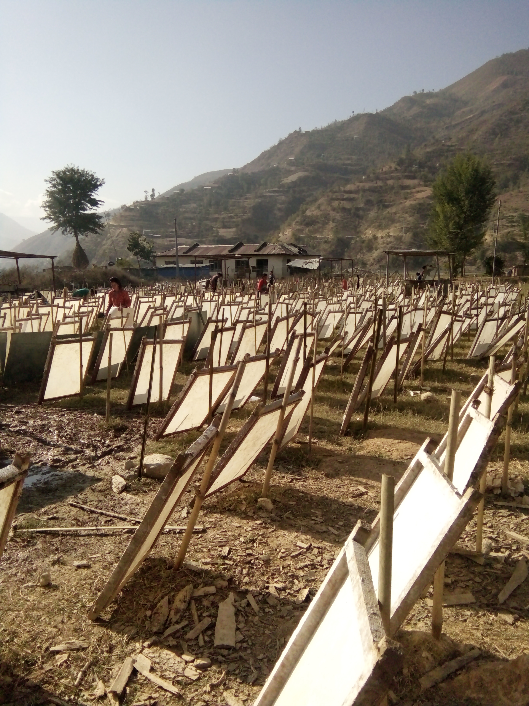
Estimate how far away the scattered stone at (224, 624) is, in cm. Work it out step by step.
Endpoints: (230, 593), (229, 647)
Physical span ≈ 28.3 cm
Apparent span = √((230 - 229)² + (647 - 593)²) = 54 px
Focal length ≈ 490 px
Distance = focal length × physical span / apparent span = 490 × 28.3 / 54 = 256.8 cm
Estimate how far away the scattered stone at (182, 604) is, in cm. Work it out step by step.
Endpoints: (188, 584), (172, 624)
Physical span ≈ 23.1 cm
Apparent span = √((188 - 172)² + (624 - 584)²) = 43 px
Distance = focal length × physical span / apparent span = 490 × 23.1 / 43 = 263.2 cm
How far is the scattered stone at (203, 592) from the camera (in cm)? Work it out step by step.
Endpoints: (191, 594), (216, 588)
Physical span ≈ 14.5 cm
Apparent span = √((216 - 191)² + (594 - 588)²) = 26 px
Distance = focal length × physical span / apparent span = 490 × 14.5 / 26 = 273.3 cm
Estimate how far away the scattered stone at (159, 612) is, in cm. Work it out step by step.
Endpoints: (165, 596), (155, 631)
Physical span ≈ 19.7 cm
Apparent span = √((165 - 155)² + (631 - 596)²) = 36 px
Distance = focal length × physical span / apparent span = 490 × 19.7 / 36 = 268.1 cm
